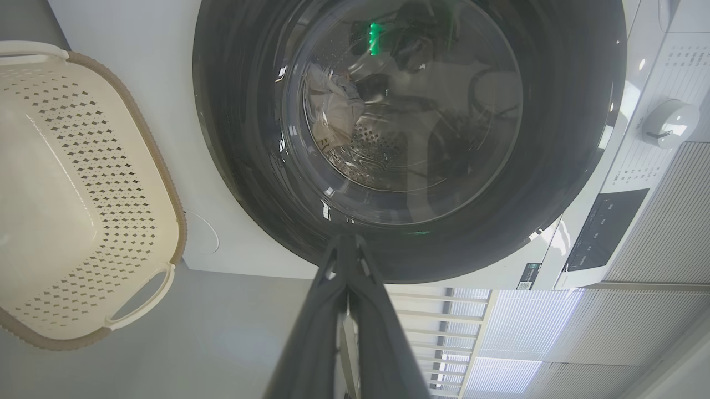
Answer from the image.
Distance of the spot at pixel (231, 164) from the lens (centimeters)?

The depth is 34.4 centimeters.

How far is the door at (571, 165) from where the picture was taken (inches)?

Approximately 11.0 inches.

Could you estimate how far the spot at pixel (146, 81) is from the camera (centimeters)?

It's about 33.9 centimeters away.

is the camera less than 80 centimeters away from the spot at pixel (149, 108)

Yep.

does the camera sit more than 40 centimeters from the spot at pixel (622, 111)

Nope.

